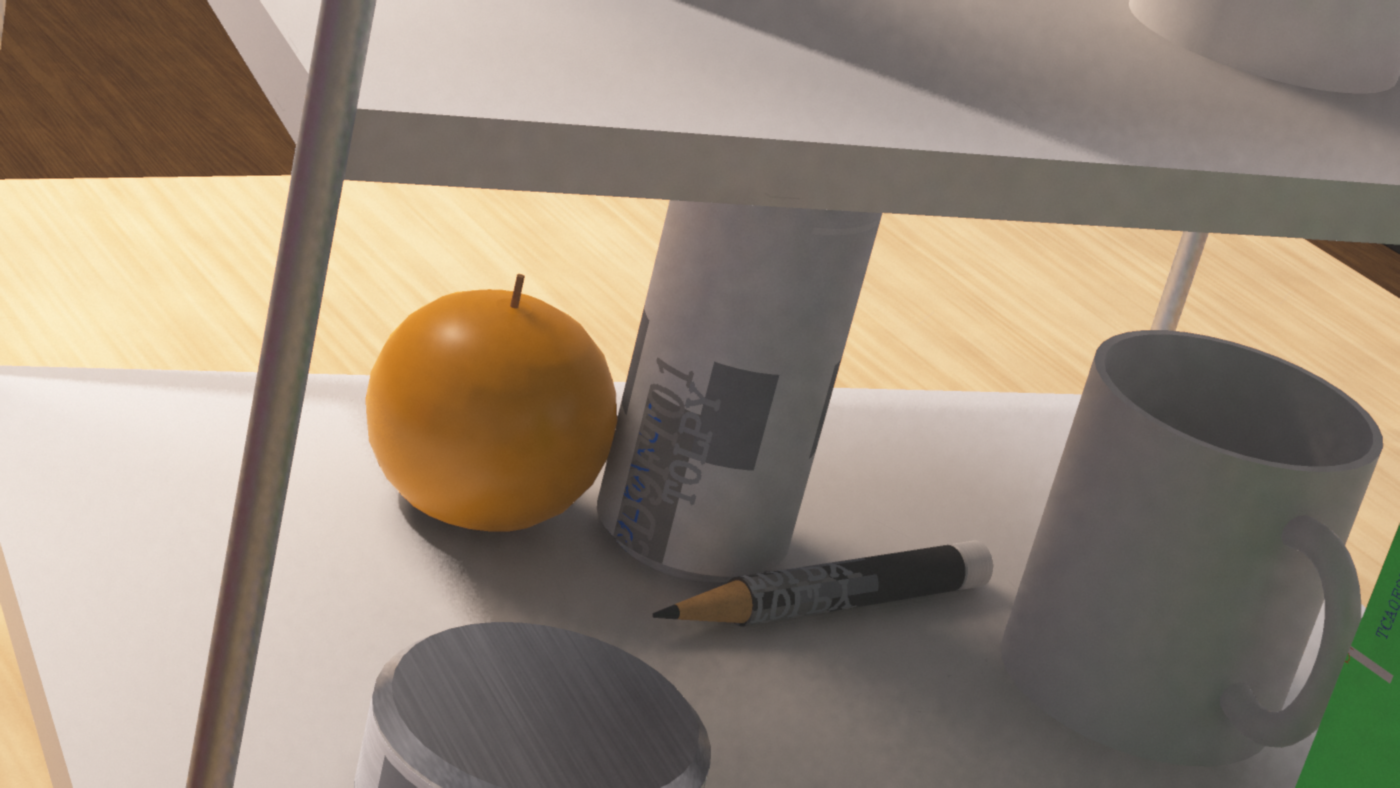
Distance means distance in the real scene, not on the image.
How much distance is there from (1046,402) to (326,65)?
1.831ft

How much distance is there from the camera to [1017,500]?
34.65 inches

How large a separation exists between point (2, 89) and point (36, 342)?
2.683 m

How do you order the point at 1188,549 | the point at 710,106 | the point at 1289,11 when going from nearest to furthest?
the point at 710,106 → the point at 1289,11 → the point at 1188,549

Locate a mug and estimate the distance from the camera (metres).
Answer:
(1194,551), 0.718 metres

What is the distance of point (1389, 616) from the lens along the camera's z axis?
0.561 m

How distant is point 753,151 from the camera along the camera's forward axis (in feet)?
1.591

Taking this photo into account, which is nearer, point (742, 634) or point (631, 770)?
point (631, 770)

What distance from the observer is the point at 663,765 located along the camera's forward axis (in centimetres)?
62.3

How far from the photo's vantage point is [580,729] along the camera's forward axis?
2.063 feet

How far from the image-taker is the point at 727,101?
1.636 feet

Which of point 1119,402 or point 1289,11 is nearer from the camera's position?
point 1289,11

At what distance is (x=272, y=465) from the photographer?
18.63 inches

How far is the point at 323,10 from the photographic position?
43.8 centimetres

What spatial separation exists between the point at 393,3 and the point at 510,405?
0.803ft

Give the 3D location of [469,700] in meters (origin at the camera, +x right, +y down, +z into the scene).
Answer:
(-0.056, 0.075, 0.629)

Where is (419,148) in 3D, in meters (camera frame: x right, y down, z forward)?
(-0.050, -0.044, 0.458)
